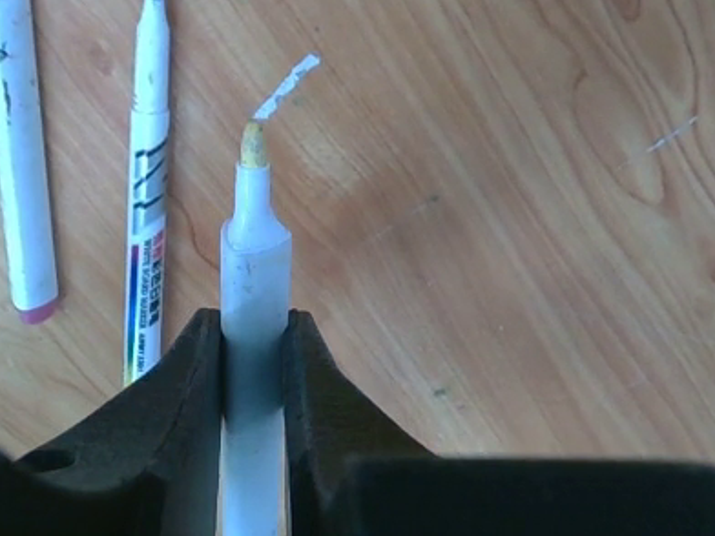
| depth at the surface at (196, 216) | 0.197m. |
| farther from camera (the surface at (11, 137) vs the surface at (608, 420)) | The surface at (608, 420). |
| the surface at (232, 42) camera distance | 0.175m. |
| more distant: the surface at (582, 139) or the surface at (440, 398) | The surface at (440, 398). |
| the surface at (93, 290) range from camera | 0.207m. |
